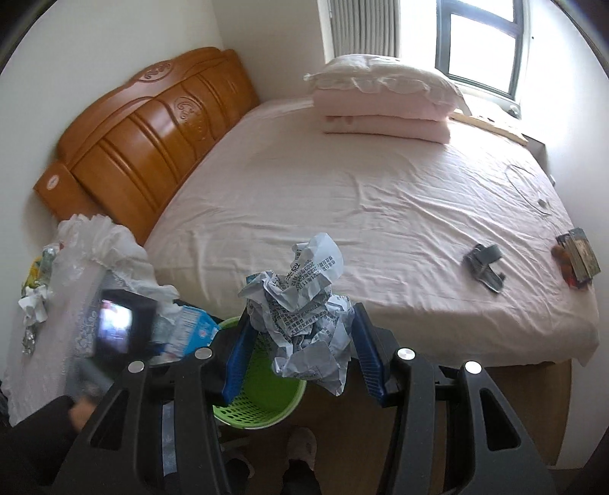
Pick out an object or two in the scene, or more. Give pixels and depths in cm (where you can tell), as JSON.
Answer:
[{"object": "crumpled paper", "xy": [304, 316], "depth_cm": 10.5}, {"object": "table", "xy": [57, 327]}, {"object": "carton", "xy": [190, 331]}, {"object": "bed", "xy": [362, 198], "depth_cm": 74.6}, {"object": "wooden headboard", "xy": [152, 129], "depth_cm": 73.7}]

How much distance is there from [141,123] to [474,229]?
1304mm

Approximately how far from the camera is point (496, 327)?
1.438 feet

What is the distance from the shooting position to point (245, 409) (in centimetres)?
50.7

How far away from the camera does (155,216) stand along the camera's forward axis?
0.834m

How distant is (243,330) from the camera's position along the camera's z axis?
0.310 feet

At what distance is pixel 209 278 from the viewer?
63.8 cm

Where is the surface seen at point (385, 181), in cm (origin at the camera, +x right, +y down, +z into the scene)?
(29.1, -24.9, 78.3)

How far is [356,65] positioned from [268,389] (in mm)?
1288

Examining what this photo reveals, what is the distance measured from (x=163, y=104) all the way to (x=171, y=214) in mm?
534

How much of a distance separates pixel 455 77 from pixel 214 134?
6.763 feet

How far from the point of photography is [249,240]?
696mm

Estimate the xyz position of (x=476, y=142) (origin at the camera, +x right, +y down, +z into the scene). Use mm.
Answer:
(942, -593, 923)

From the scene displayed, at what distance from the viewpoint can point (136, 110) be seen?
660 mm

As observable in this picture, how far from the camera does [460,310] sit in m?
0.468

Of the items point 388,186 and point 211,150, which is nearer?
point 388,186

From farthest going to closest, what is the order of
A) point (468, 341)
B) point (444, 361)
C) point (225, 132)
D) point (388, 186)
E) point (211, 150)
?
point (225, 132), point (211, 150), point (388, 186), point (444, 361), point (468, 341)
